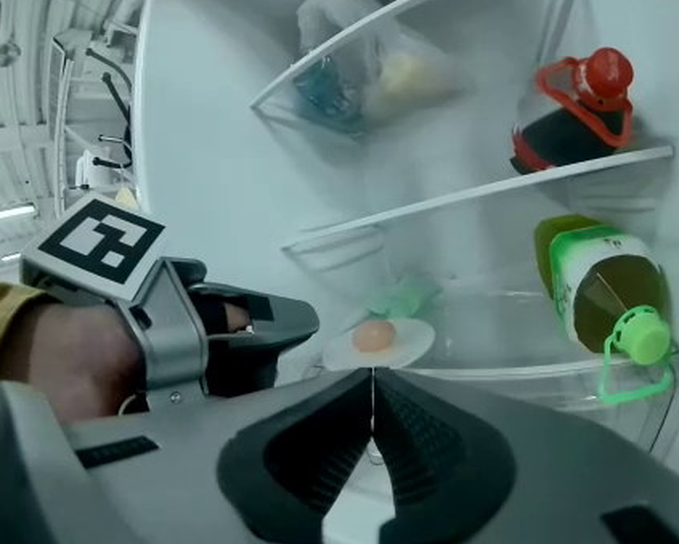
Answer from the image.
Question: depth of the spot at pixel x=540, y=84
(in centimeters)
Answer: 8.4 centimeters

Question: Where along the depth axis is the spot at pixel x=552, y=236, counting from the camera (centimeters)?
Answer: 23.1 centimeters

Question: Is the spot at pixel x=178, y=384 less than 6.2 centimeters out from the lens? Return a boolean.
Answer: false

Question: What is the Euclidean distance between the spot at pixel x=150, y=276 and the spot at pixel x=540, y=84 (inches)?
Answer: 8.9 inches

